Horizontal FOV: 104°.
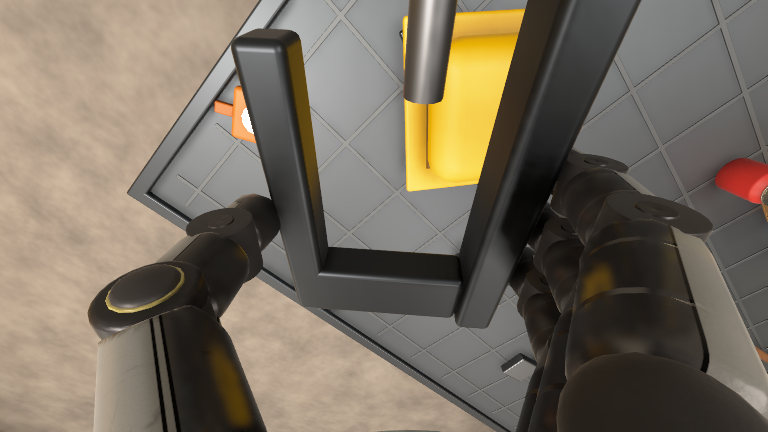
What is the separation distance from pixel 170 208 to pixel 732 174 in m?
1.111

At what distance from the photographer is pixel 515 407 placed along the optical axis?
1.040 metres

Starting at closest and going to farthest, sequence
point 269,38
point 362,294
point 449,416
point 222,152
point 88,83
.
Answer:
point 269,38
point 362,294
point 222,152
point 88,83
point 449,416

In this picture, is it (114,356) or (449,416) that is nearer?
(114,356)

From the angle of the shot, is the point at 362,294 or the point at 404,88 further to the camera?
the point at 362,294

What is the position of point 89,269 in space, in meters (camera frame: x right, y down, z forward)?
(-1.674, 0.304, 1.727)

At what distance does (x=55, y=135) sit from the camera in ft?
4.421

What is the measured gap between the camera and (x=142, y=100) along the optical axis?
4.198 ft

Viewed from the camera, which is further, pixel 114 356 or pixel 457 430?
pixel 457 430

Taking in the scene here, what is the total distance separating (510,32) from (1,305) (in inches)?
118.34

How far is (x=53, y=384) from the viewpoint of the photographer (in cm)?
226.7

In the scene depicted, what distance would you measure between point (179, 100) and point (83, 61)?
360 millimetres

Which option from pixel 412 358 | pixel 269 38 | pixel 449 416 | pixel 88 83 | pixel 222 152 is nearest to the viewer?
pixel 269 38

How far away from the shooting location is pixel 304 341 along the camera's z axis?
81.20 inches

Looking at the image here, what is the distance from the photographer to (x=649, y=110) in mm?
550

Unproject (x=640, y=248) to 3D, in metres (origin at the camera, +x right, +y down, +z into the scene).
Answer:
(0.056, 0.007, 0.066)

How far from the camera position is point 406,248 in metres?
0.697

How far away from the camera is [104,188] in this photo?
4.851ft

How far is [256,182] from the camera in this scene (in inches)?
24.01

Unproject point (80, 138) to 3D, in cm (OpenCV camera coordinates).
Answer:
(-135.4, -34.6, 135.6)

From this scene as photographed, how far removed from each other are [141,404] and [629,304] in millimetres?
95

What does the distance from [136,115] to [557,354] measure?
1723mm

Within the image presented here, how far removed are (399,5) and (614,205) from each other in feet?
1.640
